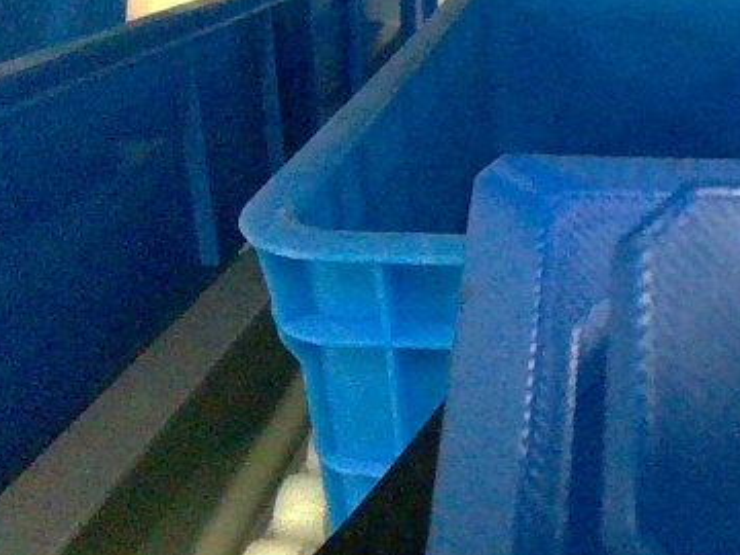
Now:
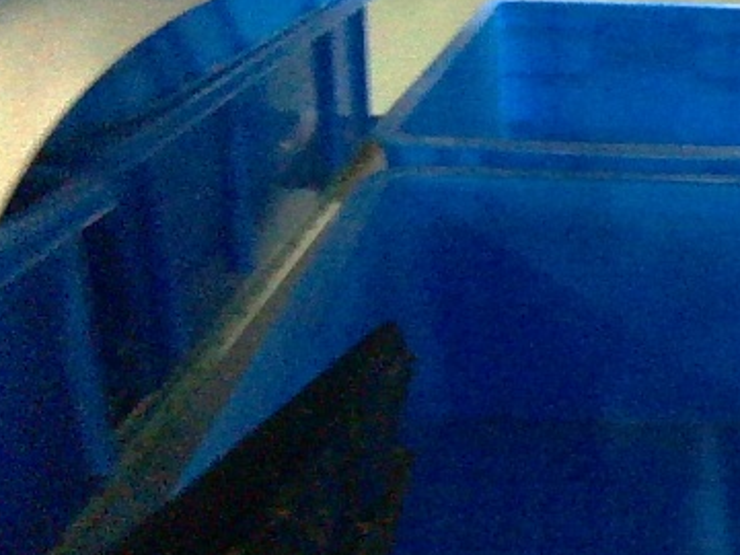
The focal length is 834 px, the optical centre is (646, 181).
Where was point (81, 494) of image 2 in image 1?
hidden
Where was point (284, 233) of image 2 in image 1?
hidden
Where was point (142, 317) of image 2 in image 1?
[300, 103]
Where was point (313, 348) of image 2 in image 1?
[454, 37]
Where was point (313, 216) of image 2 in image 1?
hidden
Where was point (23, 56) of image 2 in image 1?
out of view
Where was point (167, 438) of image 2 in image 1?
hidden
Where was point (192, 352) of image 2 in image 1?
hidden
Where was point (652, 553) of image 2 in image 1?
hidden
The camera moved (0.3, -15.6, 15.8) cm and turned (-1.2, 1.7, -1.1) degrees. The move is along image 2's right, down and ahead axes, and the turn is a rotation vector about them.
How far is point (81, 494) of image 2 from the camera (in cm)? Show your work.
In image 1: hidden, so can't triangulate
Depth ≈ 41.6 cm
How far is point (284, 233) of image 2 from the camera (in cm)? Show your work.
In image 1: hidden, so can't triangulate
Depth ≈ 67.8 cm
